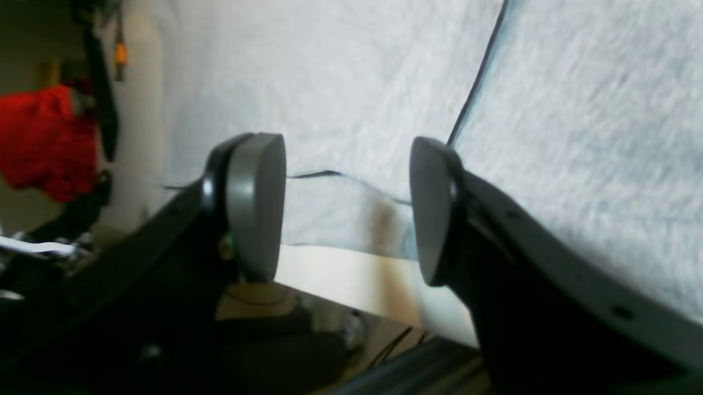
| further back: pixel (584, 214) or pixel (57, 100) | pixel (57, 100) |
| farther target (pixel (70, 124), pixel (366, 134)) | pixel (70, 124) |
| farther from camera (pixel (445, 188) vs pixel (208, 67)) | pixel (208, 67) |
